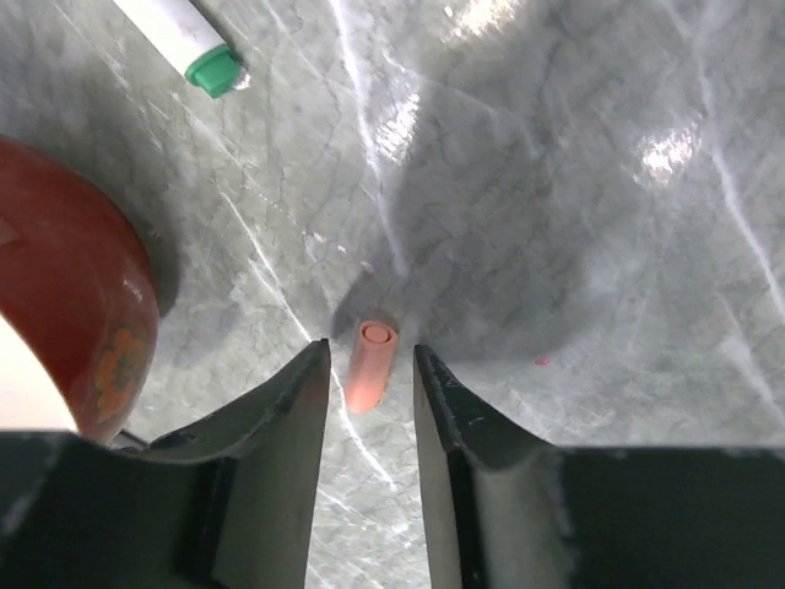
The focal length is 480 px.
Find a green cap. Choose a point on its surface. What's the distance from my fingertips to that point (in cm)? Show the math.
Where the fingertips would meet: at (371, 354), depth ≈ 14.9 cm
Green cap: at (214, 73), depth ≈ 11.2 cm
Forward = object depth − fingertip depth = 11.2 − 14.9 = -3.7 cm
Right of the fingertips ≈ -3.6 cm
Down from the fingertips ≈ -7.0 cm
Straight-line distance = √(forward² + right² + down²) = √((-3.7)² + (-3.6)² + (-7.0)²) = 8.7 cm
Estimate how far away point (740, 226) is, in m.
0.104
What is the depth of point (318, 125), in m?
0.120
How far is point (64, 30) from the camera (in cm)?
12.5
